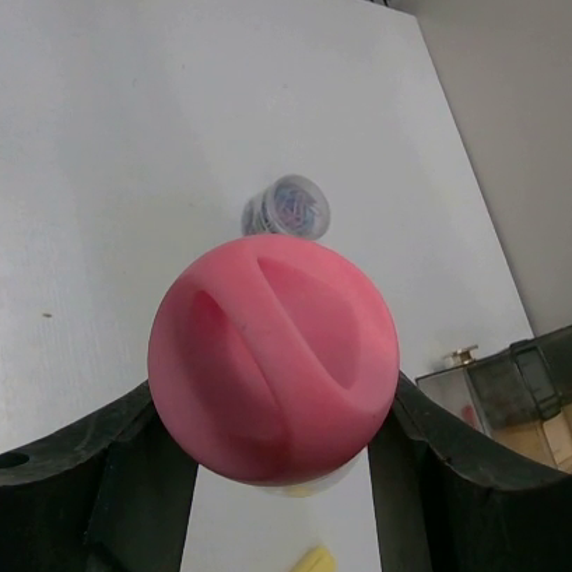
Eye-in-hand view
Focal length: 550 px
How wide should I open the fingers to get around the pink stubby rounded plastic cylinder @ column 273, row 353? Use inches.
1.6
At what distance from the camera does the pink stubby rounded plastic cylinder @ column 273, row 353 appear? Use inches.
3.1
